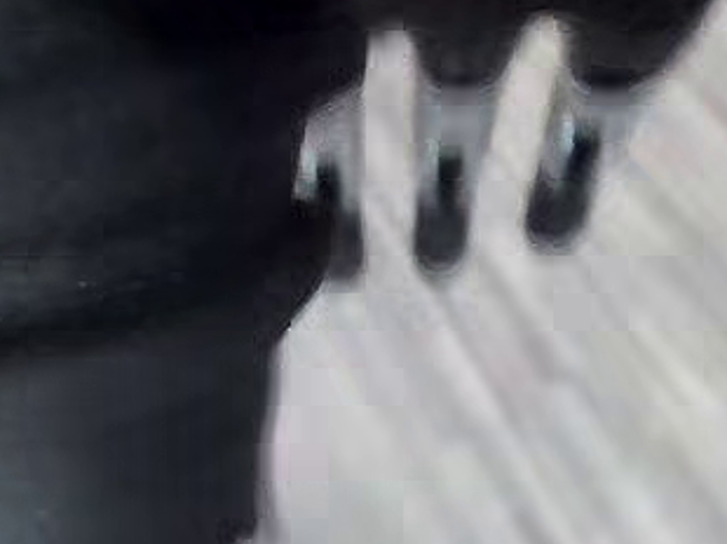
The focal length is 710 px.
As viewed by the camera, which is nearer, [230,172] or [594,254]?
[230,172]

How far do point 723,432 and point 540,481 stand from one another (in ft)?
0.525

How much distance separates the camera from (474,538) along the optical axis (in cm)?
58.7

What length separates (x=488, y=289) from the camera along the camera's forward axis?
70.6cm

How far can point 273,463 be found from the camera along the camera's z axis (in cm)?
66.3

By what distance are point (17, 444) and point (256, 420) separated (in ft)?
0.079

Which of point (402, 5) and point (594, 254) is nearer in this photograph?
point (402, 5)

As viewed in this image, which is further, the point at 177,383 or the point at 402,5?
the point at 402,5

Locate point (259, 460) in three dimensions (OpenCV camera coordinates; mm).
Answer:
(-12, 22, 82)

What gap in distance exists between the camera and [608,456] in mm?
599

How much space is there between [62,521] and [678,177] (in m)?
0.755

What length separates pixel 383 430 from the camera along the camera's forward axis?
2.149ft

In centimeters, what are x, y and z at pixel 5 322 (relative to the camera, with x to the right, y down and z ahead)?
(-2.7, 0.4, 5.4)

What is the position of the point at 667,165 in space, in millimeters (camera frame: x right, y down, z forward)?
(314, -110, 735)

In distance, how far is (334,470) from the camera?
64.6cm

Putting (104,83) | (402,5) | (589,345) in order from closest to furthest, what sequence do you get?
(104,83) → (402,5) → (589,345)

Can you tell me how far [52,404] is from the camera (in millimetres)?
59

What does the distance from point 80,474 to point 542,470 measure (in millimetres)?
591

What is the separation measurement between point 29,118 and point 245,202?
16mm

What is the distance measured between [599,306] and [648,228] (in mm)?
100

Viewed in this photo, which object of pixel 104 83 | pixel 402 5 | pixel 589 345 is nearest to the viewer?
pixel 104 83

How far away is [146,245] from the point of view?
5.7 centimetres

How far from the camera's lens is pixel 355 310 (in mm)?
728
